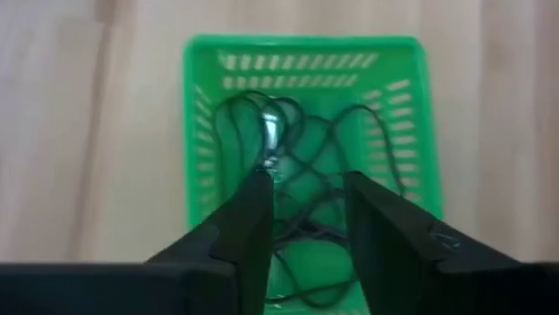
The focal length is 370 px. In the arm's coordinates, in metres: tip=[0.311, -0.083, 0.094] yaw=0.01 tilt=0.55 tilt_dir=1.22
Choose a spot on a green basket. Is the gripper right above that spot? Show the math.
Green basket: pixel (333, 72)
Going straight down, the gripper lands at: (257, 184)
Error right in the image ≈ 0.035 m
Error up in the image ≈ 0.058 m
Image right, in the arm's axes = (cos(yaw), sin(yaw)) = (cos(0.01), sin(0.01)) = (1.000, 0.010)
Image up, in the arm's axes = (-sin(yaw), cos(yaw)) = (-0.010, 1.000)
Move = error right * image right + error up * image up = 0.035 * (1.000, 0.010) + 0.058 * (-0.010, 1.000) = (0.034, 0.058) m
Goal = tip + move = (0.311, -0.083) + (0.034, 0.058) = (0.345, -0.025) m
Distance to move = sqrt(0.034^2 + 0.058^2) = 0.067 m
Lined up (within 0.02 m)? 0.067 >= 0.02, so no
